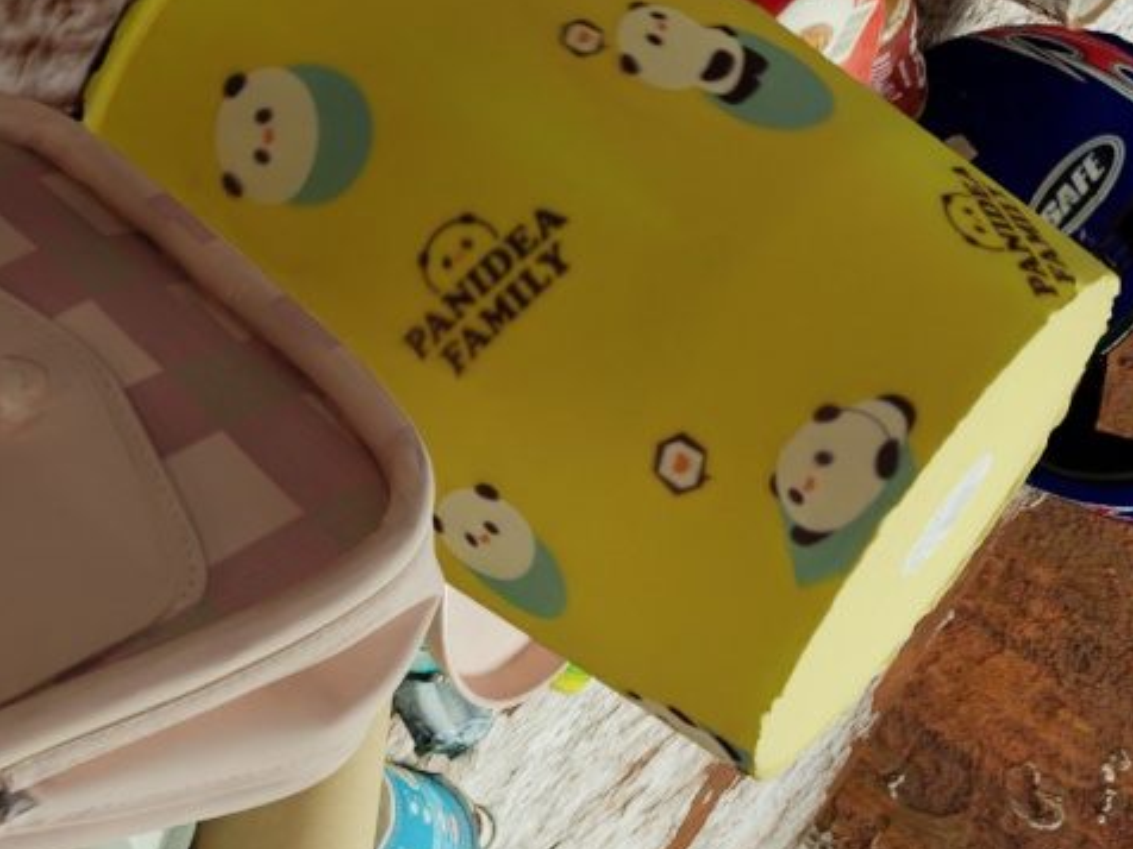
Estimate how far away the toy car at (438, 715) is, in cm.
118.0
